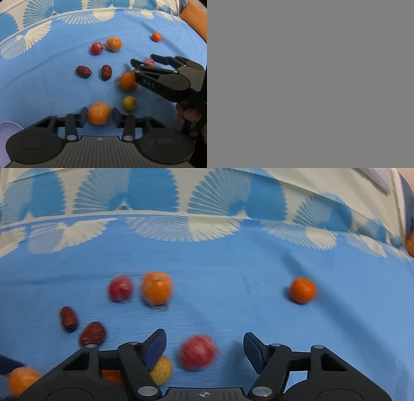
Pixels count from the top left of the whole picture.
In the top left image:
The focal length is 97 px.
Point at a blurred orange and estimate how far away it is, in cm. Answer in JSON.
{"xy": [99, 113], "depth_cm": 13.2}
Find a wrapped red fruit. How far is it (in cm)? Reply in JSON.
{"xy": [97, 48], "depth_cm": 21.3}
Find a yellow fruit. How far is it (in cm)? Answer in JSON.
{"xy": [129, 103], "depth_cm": 15.5}
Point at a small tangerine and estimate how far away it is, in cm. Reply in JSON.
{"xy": [156, 37], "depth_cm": 26.0}
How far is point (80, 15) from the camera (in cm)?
32.1
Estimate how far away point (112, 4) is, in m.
0.37
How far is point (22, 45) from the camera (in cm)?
24.1
